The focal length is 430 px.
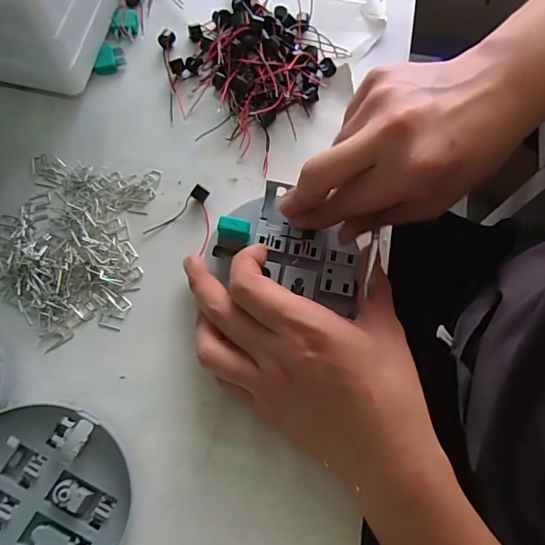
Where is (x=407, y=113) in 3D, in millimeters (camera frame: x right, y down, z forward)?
(68, -80, 224)

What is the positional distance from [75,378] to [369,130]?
0.229m

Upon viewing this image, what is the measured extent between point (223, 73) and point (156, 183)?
4.02 inches

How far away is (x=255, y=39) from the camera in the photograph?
0.329m

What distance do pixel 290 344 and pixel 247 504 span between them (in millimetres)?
107

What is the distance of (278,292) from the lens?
9.28 inches

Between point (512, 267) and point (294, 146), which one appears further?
point (512, 267)

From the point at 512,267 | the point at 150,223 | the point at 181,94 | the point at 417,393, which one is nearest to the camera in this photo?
the point at 417,393

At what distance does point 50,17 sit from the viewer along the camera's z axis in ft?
0.897

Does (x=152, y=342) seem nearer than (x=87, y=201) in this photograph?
Yes

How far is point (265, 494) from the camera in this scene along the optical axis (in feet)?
0.834

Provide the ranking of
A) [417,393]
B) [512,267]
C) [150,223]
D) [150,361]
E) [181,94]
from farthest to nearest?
[512,267] > [181,94] > [150,223] > [150,361] > [417,393]

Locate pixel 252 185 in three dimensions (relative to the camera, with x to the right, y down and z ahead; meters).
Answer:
(-0.015, -0.064, 0.321)

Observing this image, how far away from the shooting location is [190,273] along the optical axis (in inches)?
10.81

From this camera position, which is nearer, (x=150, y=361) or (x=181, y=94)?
(x=150, y=361)

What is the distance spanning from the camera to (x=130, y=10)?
0.356 m

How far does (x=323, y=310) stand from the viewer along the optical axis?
23.3 centimetres

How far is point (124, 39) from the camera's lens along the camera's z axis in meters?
0.349

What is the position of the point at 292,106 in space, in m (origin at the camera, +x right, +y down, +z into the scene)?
(0.015, -0.129, 0.339)

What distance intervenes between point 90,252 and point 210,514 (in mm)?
184

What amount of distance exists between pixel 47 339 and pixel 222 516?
156 millimetres

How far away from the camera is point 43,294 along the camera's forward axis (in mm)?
282

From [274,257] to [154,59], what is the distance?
0.202 metres
